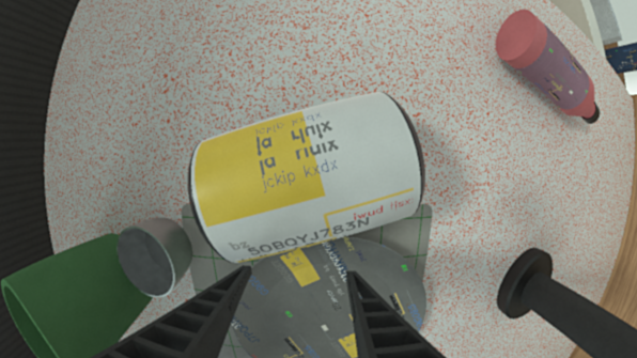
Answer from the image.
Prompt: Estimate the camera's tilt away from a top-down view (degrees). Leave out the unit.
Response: 7

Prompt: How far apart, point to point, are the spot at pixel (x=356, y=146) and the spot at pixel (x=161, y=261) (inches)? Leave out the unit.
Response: 8

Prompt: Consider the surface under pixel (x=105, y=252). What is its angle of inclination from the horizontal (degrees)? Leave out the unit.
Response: 87

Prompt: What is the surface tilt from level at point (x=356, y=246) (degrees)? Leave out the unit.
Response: 25

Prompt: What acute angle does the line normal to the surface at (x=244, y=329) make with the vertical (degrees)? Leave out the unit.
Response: 24

